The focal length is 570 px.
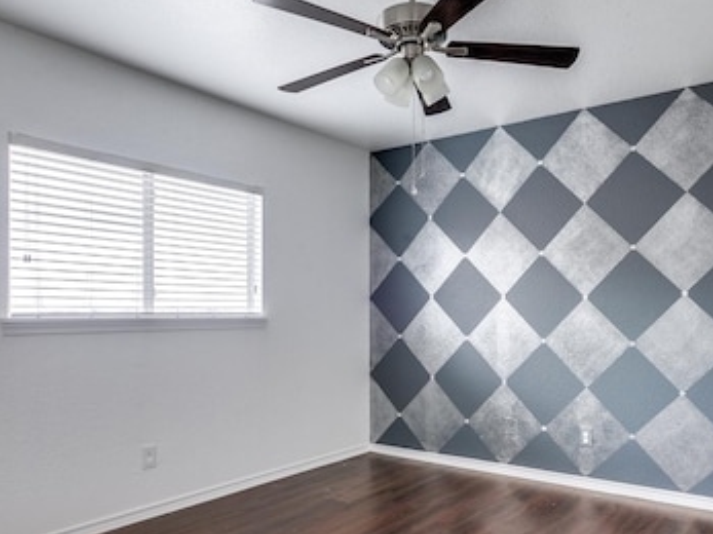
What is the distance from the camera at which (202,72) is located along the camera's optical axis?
3.37 metres

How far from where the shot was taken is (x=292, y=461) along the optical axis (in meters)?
4.08

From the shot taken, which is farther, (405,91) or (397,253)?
(397,253)

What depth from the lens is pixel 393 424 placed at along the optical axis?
15.1 feet

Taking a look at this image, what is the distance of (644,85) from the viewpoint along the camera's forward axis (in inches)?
130

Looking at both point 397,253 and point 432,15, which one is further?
point 397,253

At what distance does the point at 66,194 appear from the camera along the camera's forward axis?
3.07 m

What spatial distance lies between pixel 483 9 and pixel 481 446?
115 inches

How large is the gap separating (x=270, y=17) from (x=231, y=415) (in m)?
2.37

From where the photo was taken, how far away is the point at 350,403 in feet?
15.0

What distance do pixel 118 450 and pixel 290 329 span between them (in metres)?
1.40

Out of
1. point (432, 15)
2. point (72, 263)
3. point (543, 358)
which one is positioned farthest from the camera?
point (543, 358)

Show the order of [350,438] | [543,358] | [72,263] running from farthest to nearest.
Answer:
[350,438], [543,358], [72,263]

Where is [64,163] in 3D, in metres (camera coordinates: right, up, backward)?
(-1.47, 0.52, -3.09)

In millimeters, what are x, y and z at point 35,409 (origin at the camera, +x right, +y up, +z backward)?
(-1530, -699, -2865)

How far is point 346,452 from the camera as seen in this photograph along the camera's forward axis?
4.50m

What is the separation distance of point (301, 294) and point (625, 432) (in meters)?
2.42

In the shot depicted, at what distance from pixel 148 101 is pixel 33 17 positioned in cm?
69

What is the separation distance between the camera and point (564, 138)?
380 cm

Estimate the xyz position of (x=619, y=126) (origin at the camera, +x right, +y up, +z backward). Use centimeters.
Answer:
(170, 90, -356)

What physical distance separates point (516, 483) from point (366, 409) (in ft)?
4.77

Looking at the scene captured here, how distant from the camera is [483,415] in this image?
4.06 meters

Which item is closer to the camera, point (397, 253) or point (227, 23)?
point (227, 23)
